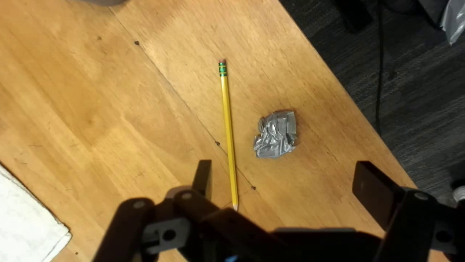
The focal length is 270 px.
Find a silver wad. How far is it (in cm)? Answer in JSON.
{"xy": [273, 144], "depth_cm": 27.8}
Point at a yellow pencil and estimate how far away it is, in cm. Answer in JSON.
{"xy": [222, 63], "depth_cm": 28.0}
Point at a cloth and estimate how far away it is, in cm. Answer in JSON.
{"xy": [34, 235], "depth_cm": 42.3}
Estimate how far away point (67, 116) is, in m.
0.35
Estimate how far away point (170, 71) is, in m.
0.30
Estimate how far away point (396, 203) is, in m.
0.12
